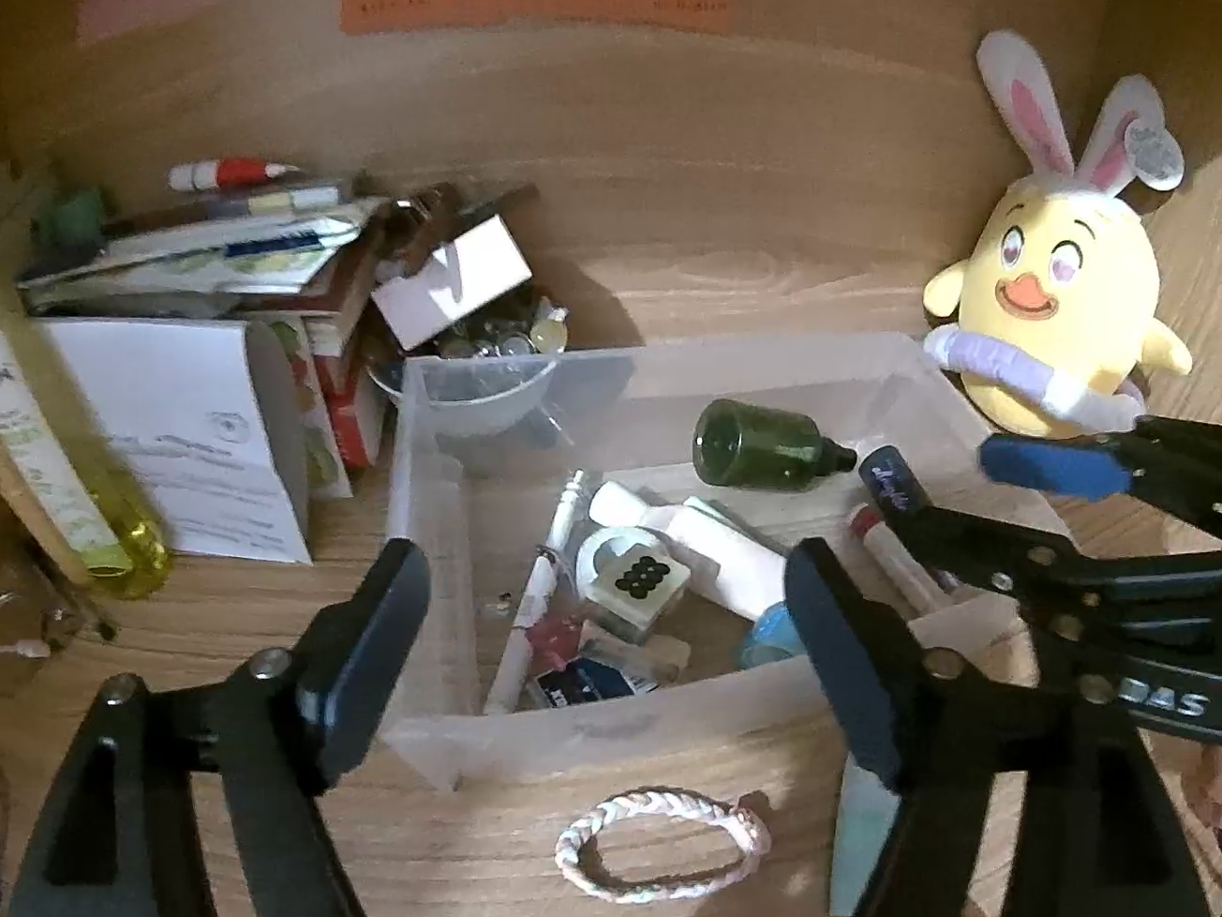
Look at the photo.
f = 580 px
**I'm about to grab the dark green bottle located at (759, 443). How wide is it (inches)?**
1.6

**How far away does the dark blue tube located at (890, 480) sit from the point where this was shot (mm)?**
268

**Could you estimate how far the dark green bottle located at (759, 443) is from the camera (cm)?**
25.8

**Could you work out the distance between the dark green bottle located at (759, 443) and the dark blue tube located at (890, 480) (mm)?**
79

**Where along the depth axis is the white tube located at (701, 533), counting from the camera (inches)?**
9.5

